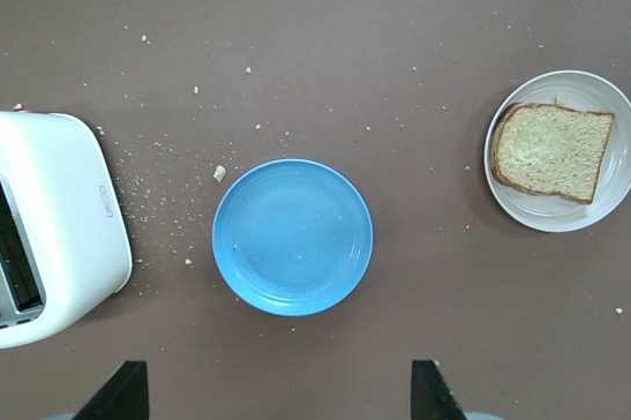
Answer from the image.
Would the white toaster be on the left or right hand side of a person looking over the camera's shoulder?
left
Would the white toaster be on the left or right hand side of a person looking over the camera's shoulder?
left
